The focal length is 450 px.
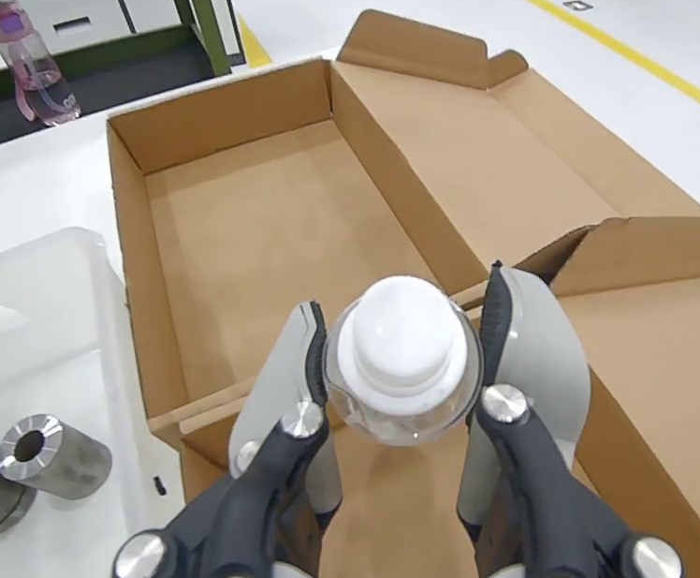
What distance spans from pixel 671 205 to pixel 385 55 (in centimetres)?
32.3

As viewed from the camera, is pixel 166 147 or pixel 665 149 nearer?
pixel 166 147

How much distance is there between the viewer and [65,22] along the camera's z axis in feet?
5.527

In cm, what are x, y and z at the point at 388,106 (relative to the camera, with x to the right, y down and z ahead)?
(3.4, -16.7, 41.0)

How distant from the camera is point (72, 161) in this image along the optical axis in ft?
1.719

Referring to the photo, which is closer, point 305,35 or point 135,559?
point 135,559

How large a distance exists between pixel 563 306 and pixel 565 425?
18.1cm

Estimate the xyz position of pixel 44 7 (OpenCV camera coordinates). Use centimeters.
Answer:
(-103.9, -95.7, 162.7)

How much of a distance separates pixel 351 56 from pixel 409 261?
232mm

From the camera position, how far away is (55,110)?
927mm

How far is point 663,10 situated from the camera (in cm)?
190.7

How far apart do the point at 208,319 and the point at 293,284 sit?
0.070 meters

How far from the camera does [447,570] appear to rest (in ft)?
0.782

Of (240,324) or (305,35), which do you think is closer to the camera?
(240,324)

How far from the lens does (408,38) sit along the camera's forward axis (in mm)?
465

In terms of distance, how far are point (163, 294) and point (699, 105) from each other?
1.867 m

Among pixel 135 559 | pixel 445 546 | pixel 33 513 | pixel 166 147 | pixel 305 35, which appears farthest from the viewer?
pixel 305 35

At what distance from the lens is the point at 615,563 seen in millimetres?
63

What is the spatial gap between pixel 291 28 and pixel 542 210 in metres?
2.053

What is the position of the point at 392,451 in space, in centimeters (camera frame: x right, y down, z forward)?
(2.6, 10.5, 28.5)

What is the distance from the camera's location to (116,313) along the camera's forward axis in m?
0.269

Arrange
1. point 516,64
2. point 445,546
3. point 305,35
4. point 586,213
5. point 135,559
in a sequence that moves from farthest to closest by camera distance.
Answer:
point 305,35 > point 516,64 > point 586,213 > point 445,546 > point 135,559

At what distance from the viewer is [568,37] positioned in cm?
177.5
